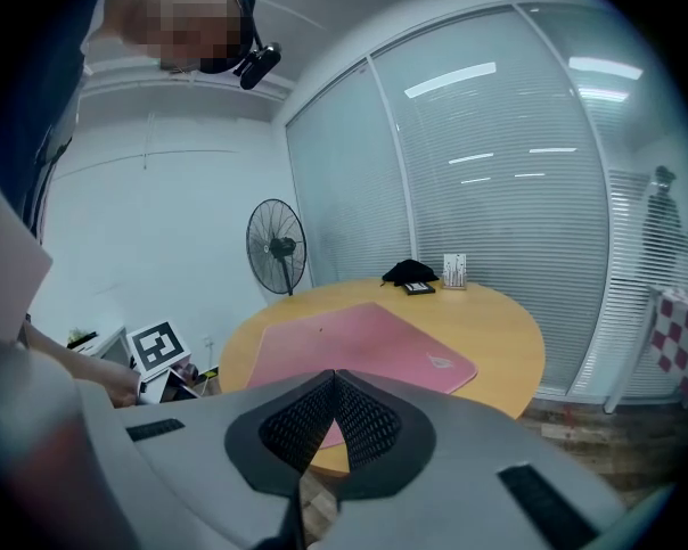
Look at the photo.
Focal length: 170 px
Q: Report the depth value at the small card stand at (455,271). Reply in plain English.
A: It's roughly 63.3 centimeters from the lens.
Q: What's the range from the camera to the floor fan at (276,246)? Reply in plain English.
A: Around 130.0 centimeters.
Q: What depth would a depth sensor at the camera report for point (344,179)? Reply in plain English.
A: Roughly 118.5 centimeters from the viewpoint.
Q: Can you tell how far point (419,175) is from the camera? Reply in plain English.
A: 85.3 centimeters.
